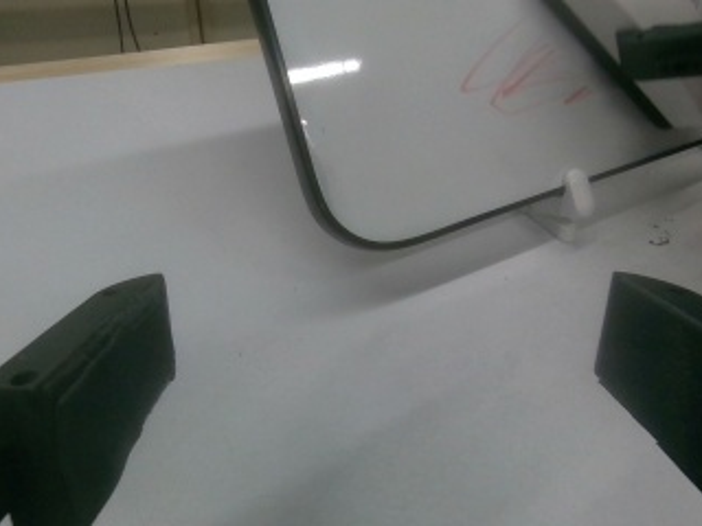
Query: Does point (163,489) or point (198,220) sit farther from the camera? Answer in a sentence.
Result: It would be point (198,220).
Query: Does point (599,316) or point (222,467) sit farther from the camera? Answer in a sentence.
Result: It would be point (599,316).
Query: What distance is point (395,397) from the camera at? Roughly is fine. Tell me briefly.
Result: Around 17 centimeters.
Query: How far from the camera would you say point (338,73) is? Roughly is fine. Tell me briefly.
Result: Depth: 18 centimeters.
